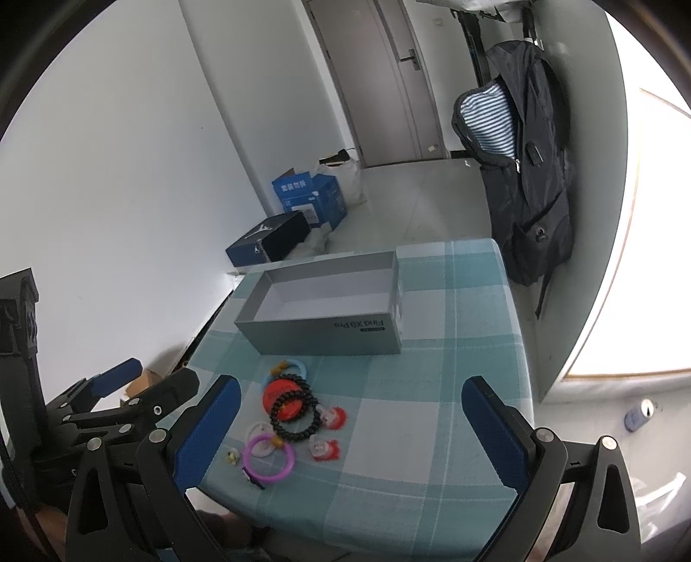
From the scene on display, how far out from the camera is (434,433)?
19.8 cm

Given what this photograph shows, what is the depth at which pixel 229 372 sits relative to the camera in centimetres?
31.7

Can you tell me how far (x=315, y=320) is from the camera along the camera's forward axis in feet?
0.83

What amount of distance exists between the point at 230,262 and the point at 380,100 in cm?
192.5

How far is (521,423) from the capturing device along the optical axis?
0.219ft

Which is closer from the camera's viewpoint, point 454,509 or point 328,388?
point 454,509

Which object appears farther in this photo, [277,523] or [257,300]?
[257,300]

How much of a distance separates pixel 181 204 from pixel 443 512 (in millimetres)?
1249

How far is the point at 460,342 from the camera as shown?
0.26m

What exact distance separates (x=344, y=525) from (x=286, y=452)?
0.09 m

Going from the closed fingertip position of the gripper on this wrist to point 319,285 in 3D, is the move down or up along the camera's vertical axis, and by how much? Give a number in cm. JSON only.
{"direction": "up", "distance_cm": 5.6}

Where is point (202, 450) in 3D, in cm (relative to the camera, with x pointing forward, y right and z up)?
(6.8, -5.0, -5.0)

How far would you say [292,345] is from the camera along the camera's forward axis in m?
0.29

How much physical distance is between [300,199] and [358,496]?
146.4cm

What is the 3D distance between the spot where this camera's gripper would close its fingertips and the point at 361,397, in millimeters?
131

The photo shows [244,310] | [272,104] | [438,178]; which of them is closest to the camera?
[244,310]

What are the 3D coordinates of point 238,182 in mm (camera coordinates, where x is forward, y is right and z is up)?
(1187, -589, 604)

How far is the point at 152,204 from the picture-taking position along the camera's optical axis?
791mm

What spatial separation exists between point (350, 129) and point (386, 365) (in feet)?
8.21

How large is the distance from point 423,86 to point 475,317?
233.5 cm

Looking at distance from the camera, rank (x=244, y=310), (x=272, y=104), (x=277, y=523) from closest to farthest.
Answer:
1. (x=277, y=523)
2. (x=244, y=310)
3. (x=272, y=104)

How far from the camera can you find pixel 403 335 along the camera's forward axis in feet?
0.94

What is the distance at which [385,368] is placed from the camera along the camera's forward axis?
0.26m

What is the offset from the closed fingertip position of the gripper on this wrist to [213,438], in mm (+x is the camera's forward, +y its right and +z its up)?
(-53, -51, -13)

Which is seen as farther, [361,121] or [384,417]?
[361,121]

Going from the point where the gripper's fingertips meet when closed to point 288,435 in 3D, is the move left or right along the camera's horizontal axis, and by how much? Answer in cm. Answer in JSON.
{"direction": "left", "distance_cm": 6.2}

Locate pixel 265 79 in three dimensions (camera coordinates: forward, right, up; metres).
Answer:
(1.221, -0.571, 1.431)
